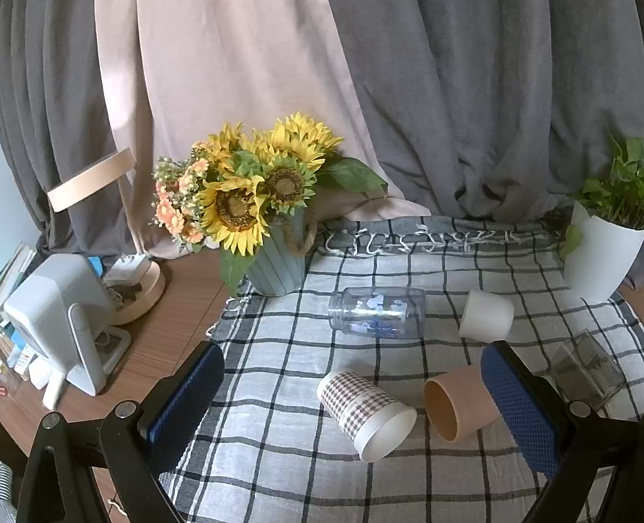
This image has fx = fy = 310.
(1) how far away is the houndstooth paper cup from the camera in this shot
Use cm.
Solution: 26
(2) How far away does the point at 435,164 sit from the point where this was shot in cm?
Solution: 47
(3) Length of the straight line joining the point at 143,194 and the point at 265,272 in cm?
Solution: 29
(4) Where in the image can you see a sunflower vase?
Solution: 277,259
